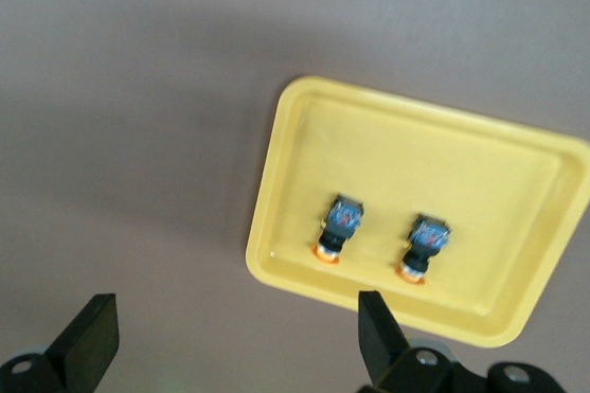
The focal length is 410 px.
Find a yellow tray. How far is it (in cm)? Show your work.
Position in the image: (511, 185)
Endpoints: (261, 179), (563, 250)
Apparent size = √((563 - 261)² + (250 - 179)²) = 310 px
Physical size ≈ 33.3 cm
Depth = focal length × physical size / apparent size = 410 × 33.3 / 310 = 44.0 cm
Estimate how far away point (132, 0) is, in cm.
46.8
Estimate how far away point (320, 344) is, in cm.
55.9
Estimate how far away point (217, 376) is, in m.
0.611
